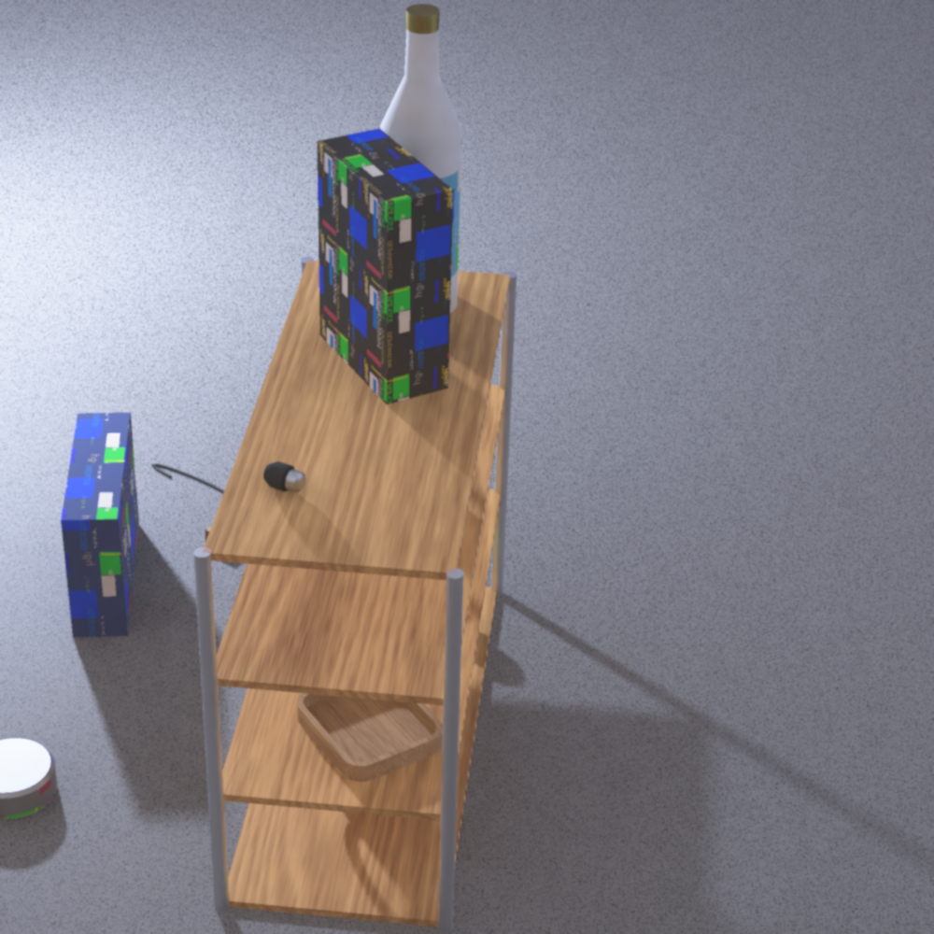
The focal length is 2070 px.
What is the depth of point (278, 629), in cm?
180.7
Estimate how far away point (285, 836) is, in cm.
196.7
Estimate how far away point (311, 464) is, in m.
1.79
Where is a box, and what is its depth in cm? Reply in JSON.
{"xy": [385, 263], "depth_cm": 179.4}
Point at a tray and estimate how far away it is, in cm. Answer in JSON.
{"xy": [369, 733], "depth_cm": 189.0}
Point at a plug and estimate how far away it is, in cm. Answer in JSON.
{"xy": [284, 477], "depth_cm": 174.1}
